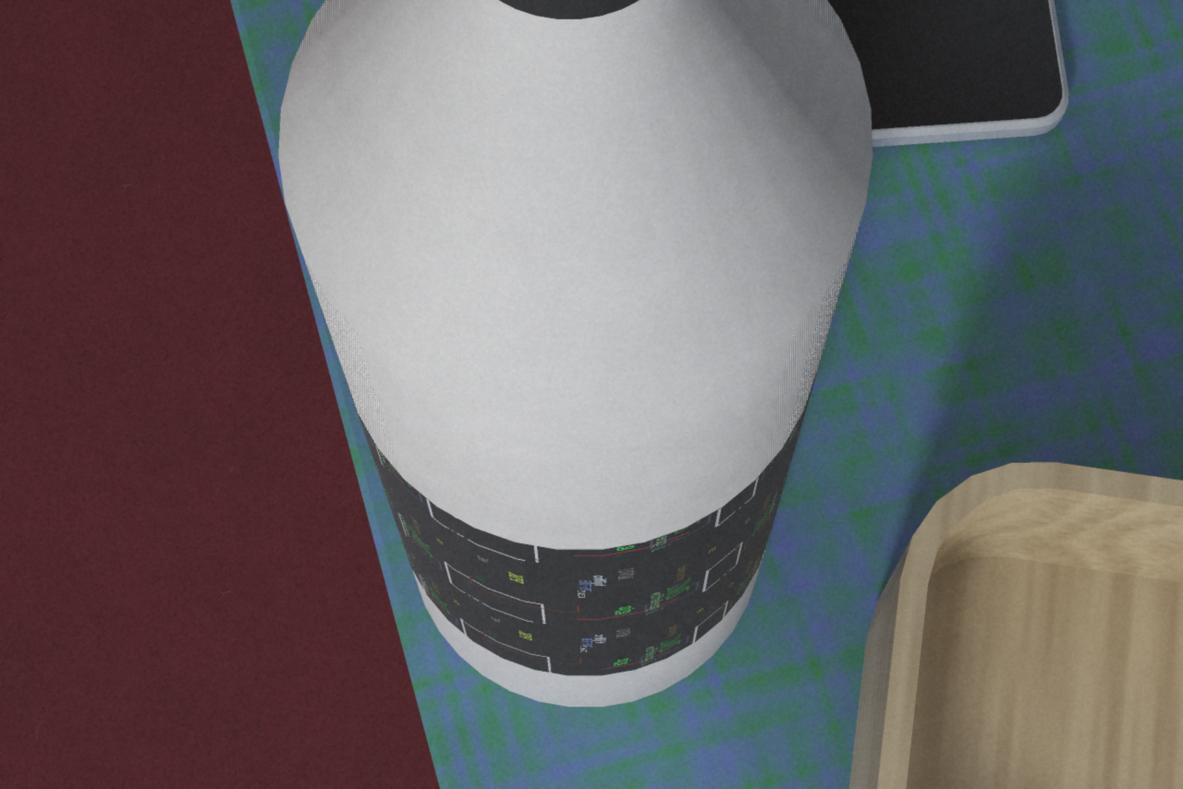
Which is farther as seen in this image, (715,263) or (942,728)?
(942,728)

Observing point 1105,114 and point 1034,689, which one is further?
point 1105,114

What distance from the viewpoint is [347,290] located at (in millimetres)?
309

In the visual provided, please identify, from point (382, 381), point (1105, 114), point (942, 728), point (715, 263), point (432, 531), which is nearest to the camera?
point (715, 263)

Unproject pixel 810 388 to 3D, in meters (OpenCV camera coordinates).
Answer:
(0.038, -0.001, 0.380)

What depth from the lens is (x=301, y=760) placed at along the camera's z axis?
1.40 metres

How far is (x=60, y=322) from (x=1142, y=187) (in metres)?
1.06

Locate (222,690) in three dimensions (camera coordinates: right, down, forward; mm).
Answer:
(-242, 194, 1419)

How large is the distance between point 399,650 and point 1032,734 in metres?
0.94

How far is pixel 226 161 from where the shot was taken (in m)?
1.54

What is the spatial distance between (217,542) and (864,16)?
0.95 metres

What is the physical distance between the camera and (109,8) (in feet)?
5.18

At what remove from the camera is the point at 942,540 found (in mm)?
473

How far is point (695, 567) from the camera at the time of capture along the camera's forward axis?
1.367ft

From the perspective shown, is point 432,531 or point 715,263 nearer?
point 715,263

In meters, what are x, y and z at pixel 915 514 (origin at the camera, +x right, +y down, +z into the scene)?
(0.081, 0.030, 0.542)

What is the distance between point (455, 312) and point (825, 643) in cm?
25.7

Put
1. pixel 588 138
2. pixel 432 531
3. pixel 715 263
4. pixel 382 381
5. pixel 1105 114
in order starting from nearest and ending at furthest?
pixel 588 138 → pixel 715 263 → pixel 382 381 → pixel 432 531 → pixel 1105 114

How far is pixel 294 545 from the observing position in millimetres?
1450

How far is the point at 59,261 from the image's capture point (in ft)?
4.97

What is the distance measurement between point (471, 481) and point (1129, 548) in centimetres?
21.8

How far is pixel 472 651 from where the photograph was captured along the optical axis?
0.51 meters

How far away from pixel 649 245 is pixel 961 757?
10.58 inches
